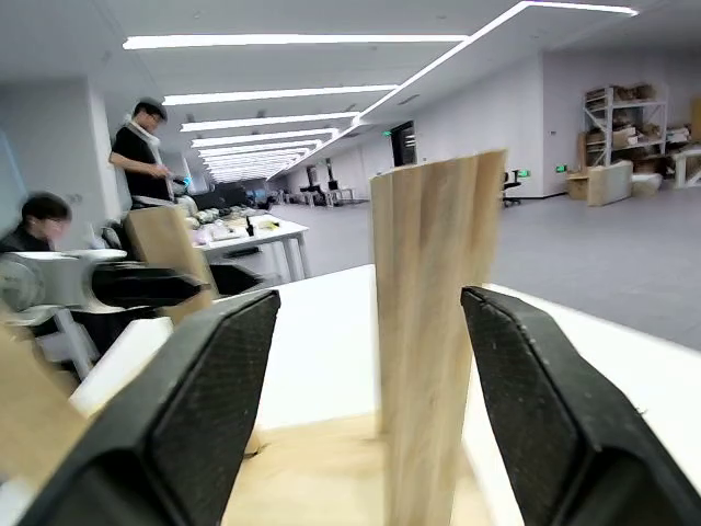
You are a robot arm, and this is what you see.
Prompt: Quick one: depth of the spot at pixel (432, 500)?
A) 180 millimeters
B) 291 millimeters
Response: A)

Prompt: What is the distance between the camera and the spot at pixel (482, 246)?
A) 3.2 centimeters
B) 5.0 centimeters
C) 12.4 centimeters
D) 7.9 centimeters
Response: C)

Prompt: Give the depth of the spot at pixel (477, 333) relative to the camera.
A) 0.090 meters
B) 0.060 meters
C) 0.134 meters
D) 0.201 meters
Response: A)

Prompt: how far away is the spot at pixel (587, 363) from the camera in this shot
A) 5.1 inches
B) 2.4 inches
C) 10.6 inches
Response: B)

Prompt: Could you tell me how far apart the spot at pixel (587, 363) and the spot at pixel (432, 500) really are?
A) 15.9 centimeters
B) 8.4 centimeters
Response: A)

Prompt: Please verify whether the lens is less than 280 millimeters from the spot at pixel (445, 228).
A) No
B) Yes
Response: B)

